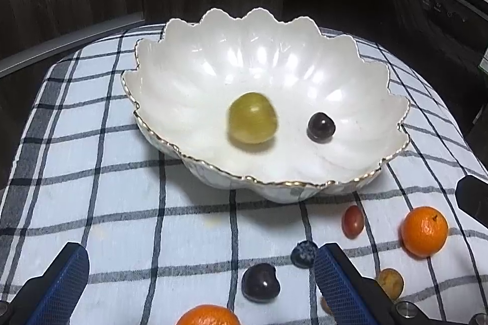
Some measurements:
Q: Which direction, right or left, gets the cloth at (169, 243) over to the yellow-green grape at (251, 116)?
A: right
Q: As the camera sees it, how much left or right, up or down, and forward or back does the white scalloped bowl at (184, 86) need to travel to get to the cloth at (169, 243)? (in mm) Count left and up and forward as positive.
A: (+5, -149, -106)
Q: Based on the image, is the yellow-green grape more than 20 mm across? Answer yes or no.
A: yes
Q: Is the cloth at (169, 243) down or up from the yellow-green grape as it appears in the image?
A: down
